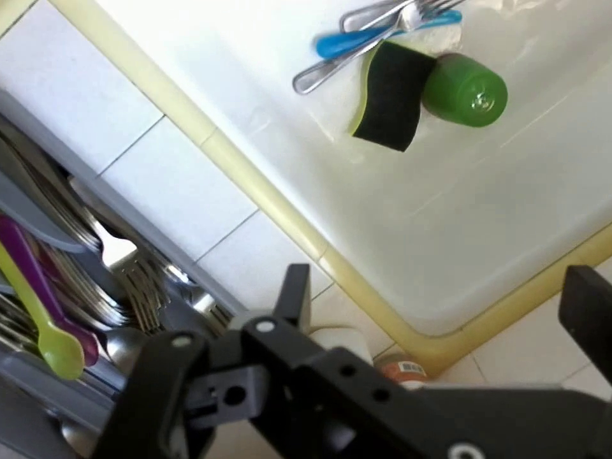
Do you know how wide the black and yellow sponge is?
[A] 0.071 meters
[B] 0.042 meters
A
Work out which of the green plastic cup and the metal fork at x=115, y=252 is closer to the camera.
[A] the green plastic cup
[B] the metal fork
B
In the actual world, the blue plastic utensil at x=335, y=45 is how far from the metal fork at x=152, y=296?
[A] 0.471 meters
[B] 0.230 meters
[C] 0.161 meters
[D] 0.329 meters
D
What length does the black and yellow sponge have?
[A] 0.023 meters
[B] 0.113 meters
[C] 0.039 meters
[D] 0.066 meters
B
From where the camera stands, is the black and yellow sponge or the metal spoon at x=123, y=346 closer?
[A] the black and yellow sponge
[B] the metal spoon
B
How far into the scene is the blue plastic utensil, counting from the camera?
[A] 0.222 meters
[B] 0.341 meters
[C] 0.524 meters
C
